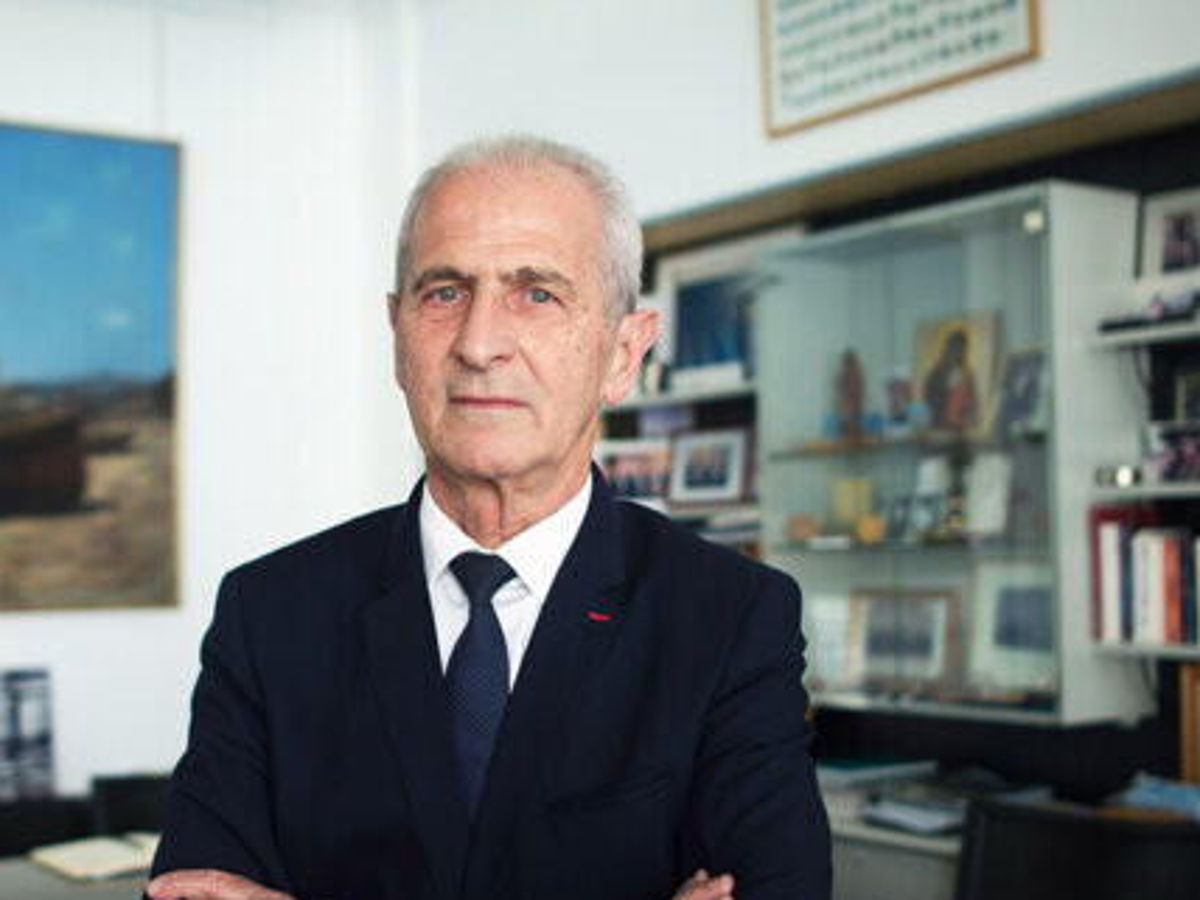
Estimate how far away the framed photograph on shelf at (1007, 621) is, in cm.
390.6
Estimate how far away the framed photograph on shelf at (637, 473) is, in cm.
507.4
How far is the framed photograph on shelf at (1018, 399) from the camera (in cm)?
385.0
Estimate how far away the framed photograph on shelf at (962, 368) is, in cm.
402.3
